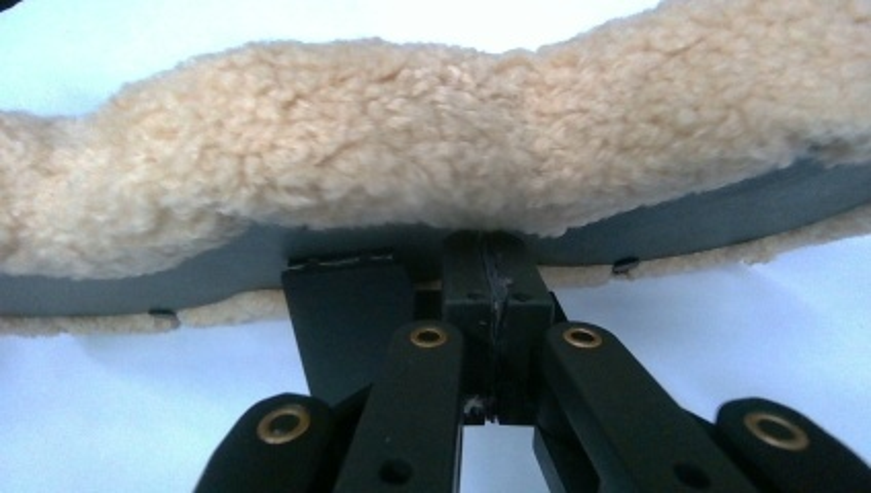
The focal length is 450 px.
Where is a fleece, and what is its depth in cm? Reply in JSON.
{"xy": [370, 132], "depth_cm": 7.5}
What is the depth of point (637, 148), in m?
0.08
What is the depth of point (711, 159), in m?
0.08
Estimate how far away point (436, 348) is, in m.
0.07
